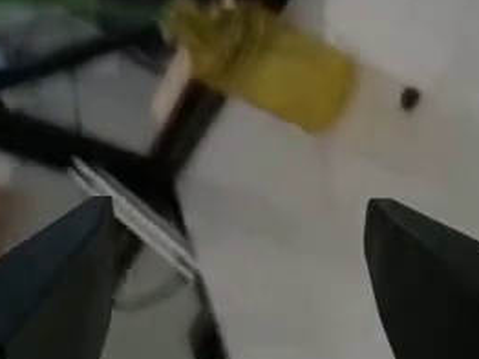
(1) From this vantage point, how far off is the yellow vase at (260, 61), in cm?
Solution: Around 36.3 cm
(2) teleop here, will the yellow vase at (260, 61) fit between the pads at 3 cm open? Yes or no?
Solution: No
